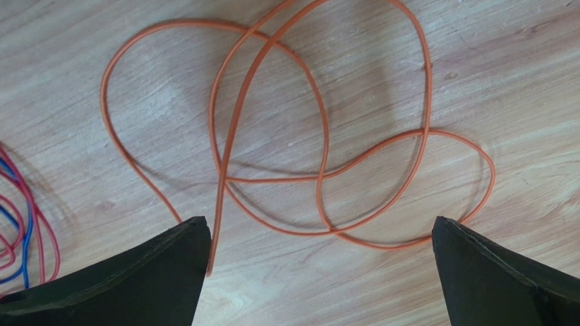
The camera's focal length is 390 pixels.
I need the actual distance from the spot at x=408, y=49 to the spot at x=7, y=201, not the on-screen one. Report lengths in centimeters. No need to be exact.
20 centimeters

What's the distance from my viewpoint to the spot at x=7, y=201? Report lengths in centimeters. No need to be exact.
19 centimeters

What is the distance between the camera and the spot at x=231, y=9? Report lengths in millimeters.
147 millimeters

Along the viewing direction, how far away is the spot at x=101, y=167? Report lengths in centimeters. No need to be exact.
18 centimeters

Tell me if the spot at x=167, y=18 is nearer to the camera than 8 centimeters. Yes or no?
no

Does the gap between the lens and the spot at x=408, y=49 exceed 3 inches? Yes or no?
yes

